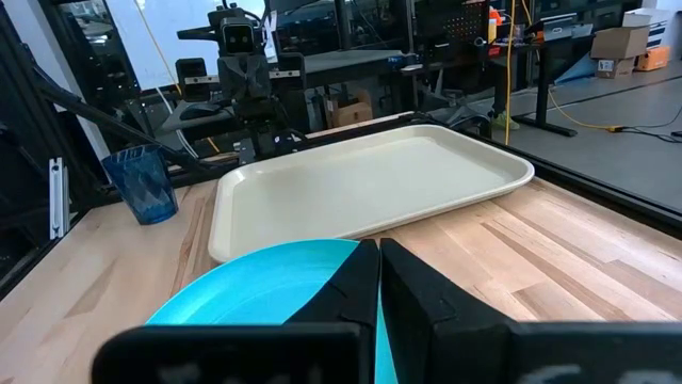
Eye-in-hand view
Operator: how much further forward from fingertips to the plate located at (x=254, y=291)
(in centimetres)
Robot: 19.0 centimetres
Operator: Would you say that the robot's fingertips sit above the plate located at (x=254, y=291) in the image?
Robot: yes
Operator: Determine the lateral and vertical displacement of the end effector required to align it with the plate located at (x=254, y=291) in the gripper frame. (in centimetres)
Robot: left: 10.4 centimetres / down: 15.8 centimetres
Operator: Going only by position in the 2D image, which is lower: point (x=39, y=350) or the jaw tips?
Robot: point (x=39, y=350)
